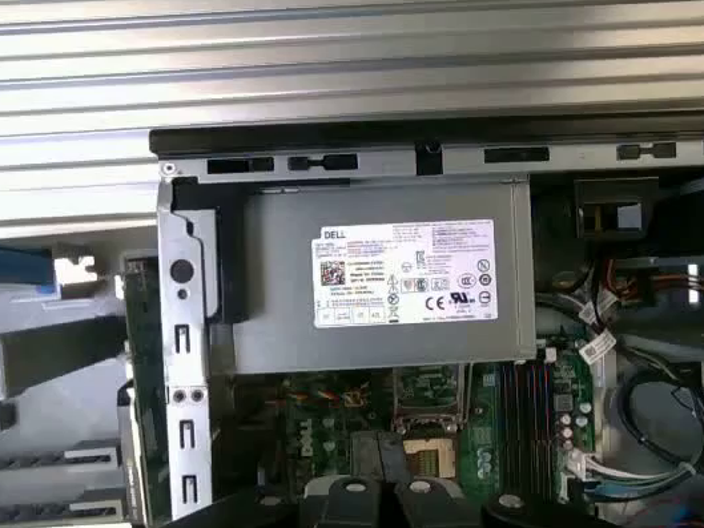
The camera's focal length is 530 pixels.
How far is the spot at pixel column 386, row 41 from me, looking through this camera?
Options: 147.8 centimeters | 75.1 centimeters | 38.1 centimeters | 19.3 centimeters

38.1 centimeters

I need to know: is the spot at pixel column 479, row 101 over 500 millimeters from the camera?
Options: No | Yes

No

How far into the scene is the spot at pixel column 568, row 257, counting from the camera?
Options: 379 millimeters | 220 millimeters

379 millimeters

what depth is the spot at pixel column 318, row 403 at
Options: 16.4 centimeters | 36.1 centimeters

36.1 centimeters

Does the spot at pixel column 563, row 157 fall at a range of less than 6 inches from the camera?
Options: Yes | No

No

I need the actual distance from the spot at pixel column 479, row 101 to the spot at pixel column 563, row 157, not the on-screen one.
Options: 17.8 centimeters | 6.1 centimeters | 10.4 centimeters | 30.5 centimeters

17.8 centimeters

